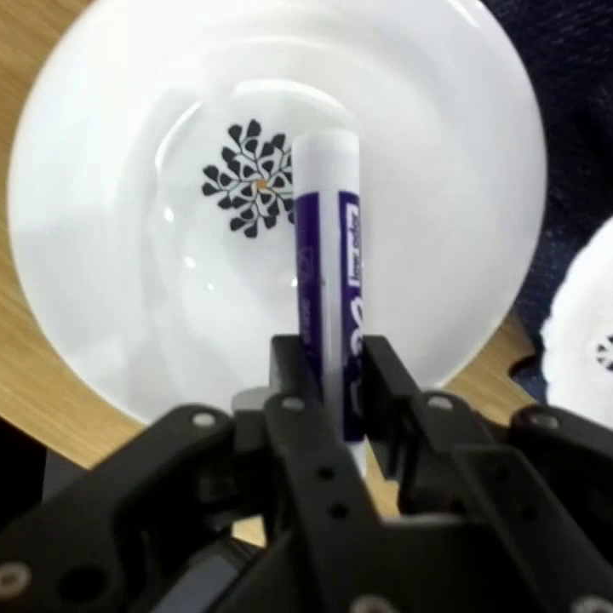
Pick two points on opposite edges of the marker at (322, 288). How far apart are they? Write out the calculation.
Actual span ~ 1.6 cm
Edge pixels: (297, 289), (361, 287)
Span in pixels = sqrt((361 - 297)**2 + (289 - 287)**2) = 64 px
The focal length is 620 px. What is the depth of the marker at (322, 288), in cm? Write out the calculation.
Depth = focal length * actual span / span in pixels = 620 * 1.6 / 64 = 15.5 cm
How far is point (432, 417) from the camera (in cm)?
12.2
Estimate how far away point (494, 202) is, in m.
0.190
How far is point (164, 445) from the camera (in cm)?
11.2
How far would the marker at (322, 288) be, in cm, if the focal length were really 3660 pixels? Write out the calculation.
Depth = focal length * actual span / span in pixels = 3660 * 1.6 / 64 = 91.5 cm
